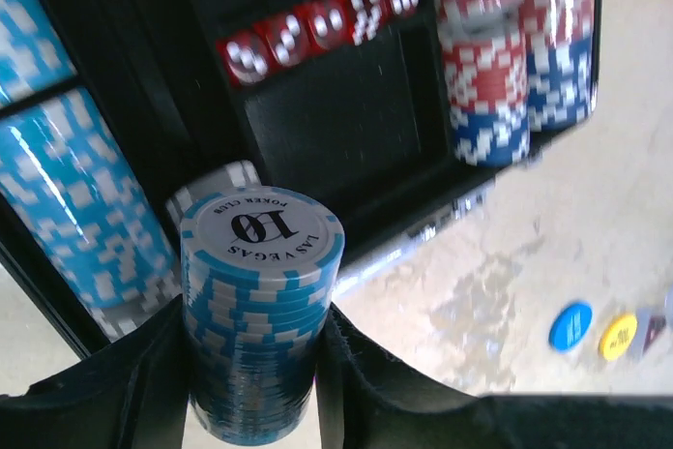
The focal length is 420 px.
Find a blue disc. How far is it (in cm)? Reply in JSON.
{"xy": [572, 322], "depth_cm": 37.1}
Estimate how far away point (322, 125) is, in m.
0.199
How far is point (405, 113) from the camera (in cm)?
21.6
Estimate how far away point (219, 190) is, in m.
0.152
